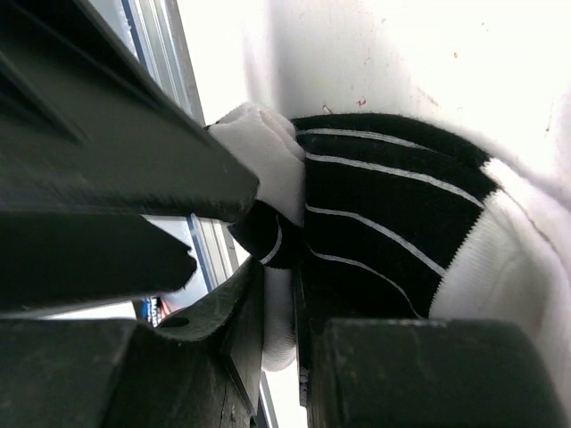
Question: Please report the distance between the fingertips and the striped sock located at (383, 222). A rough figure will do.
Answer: It's 7 cm.

